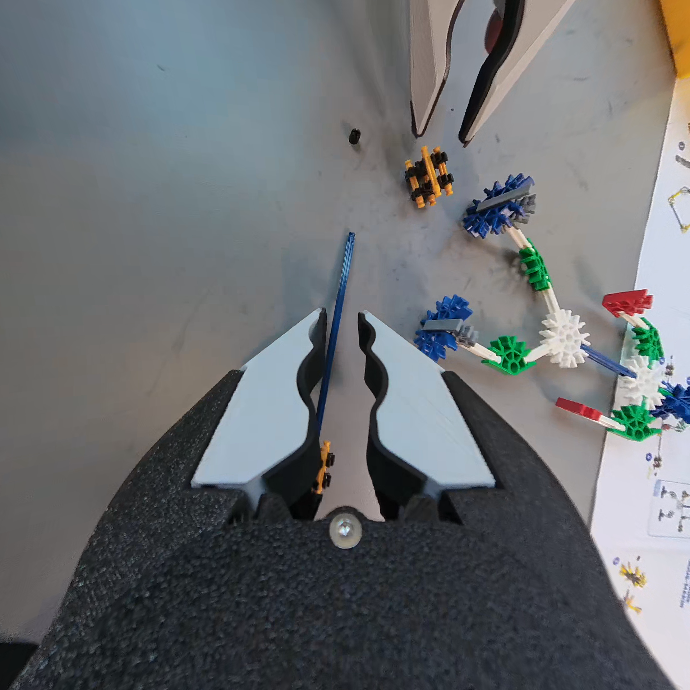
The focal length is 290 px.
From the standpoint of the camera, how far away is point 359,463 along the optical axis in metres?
0.167

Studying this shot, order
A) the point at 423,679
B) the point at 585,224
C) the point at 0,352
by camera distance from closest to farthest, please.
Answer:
the point at 423,679
the point at 0,352
the point at 585,224

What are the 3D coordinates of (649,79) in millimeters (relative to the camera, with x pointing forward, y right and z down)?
(217, 229, -199)

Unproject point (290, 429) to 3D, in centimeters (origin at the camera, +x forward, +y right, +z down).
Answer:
(7.6, -1.4, 2.2)

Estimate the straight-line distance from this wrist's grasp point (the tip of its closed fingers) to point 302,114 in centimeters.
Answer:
10.9

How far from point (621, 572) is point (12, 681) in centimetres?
37.0

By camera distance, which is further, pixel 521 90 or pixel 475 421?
pixel 521 90

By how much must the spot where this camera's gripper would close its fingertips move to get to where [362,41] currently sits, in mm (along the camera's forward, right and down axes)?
(7, 10, -153)

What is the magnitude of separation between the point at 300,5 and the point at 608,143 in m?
0.223

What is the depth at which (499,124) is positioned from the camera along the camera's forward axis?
7.28 inches

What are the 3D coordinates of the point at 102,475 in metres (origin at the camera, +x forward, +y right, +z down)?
(0.134, -0.112, 0.061)

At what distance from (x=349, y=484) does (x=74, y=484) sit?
131 millimetres

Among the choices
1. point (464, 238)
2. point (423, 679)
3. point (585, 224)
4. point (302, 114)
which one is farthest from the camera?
point (585, 224)

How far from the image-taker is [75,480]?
131 mm

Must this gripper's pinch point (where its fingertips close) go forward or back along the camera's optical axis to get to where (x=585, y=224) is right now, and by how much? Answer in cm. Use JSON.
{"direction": "forward", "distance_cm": 5.4}

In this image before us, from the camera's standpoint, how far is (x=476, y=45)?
17.8 cm

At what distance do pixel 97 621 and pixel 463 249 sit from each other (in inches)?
8.05

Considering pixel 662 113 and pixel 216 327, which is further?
pixel 662 113

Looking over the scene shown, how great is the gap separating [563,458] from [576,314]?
0.104m

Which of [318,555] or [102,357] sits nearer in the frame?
[318,555]

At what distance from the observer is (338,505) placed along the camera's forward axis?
0.165 meters

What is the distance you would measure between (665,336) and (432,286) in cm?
21.1

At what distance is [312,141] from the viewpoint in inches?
6.09

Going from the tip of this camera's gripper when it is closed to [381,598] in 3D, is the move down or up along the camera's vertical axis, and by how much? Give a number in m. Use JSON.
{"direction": "down", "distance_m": 0.053}

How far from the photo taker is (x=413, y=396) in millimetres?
86

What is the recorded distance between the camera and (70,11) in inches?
4.94

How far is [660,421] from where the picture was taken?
9.15 inches
